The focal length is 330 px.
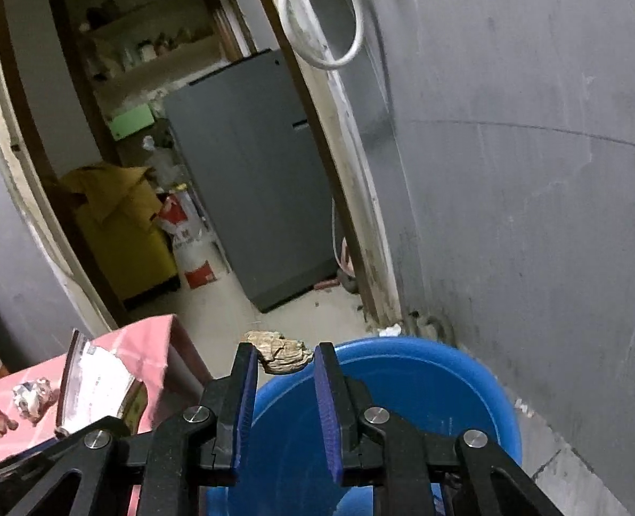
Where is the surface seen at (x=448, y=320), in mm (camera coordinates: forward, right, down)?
(831, 360, 165)

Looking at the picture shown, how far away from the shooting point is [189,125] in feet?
2.90

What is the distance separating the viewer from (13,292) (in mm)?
527

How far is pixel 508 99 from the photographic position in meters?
0.38

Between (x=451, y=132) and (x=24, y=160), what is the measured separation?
895 mm

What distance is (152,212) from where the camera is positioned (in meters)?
1.45

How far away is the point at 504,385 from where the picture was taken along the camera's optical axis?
0.65 meters

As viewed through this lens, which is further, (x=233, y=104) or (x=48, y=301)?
(x=233, y=104)

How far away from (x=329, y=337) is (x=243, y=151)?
2.121 feet

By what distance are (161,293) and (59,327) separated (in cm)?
107.2

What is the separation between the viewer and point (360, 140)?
0.71 m

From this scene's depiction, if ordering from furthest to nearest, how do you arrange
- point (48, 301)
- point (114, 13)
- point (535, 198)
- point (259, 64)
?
point (114, 13) > point (259, 64) > point (48, 301) > point (535, 198)

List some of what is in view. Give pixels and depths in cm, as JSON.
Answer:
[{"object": "blue basin", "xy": [485, 380], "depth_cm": 23.8}, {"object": "brown scrap", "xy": [284, 350], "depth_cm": 12.3}]

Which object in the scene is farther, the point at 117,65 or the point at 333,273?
the point at 117,65

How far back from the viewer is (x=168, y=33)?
142.8cm

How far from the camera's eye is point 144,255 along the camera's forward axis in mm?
1492

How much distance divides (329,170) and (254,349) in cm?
75.7

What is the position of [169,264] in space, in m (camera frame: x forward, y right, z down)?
(1.556, -0.752, 0.033)
